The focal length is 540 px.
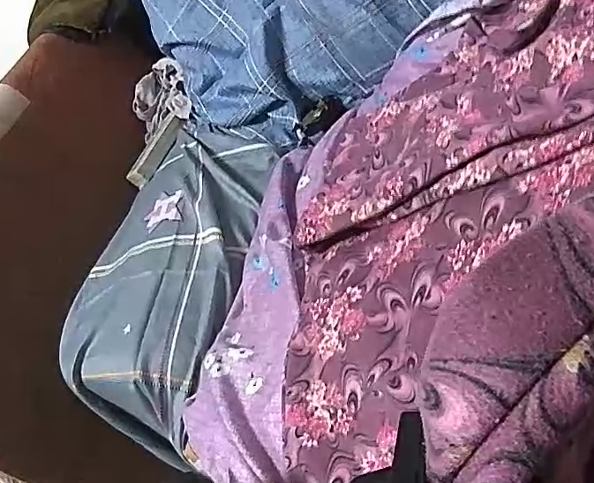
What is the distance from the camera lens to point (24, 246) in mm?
846

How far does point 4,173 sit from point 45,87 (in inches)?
7.45

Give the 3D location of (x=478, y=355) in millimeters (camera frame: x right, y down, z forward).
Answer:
(35, 22, 99)

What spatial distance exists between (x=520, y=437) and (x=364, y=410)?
0.292 meters

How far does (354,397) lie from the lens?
0.378 meters

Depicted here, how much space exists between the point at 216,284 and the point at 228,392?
7.48 inches

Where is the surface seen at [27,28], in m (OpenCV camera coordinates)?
(-0.629, -0.470, 1.045)

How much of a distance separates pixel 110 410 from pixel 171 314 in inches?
6.75

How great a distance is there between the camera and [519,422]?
3.42 inches

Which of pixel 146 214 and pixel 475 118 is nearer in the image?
pixel 475 118

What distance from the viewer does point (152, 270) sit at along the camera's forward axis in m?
0.742

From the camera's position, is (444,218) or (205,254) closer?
(444,218)

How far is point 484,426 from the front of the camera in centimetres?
9.0

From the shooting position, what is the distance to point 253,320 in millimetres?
575

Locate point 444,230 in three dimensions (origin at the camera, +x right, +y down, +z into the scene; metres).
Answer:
(0.103, -0.008, 0.371)

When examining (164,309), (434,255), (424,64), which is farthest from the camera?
(164,309)

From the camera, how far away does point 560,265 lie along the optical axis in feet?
0.326

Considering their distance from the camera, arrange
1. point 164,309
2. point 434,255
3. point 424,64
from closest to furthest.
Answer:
point 434,255, point 424,64, point 164,309

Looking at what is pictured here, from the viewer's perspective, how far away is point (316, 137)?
0.788 m

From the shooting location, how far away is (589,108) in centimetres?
29.9

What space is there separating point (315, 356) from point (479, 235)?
6.62 inches

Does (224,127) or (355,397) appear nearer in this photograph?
(355,397)

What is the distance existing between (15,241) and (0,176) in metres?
0.118
